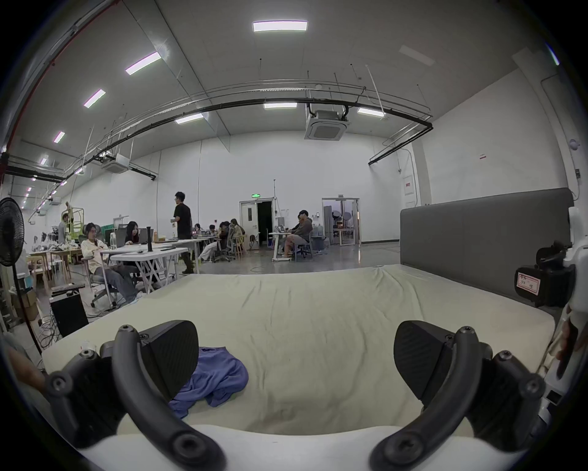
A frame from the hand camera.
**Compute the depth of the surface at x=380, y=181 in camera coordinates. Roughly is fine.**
About 731 centimeters.

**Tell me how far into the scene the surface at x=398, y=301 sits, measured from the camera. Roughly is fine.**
About 71 centimeters.

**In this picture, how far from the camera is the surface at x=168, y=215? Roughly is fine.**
About 673 centimeters.

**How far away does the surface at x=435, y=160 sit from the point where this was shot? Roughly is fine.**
About 546 centimeters.

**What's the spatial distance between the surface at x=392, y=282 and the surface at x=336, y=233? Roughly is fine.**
About 671 centimeters.

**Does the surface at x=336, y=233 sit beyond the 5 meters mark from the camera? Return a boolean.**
True

